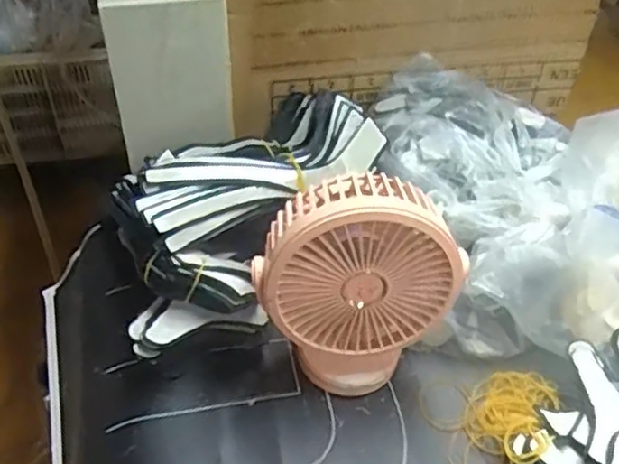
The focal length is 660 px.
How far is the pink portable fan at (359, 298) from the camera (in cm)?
46.3
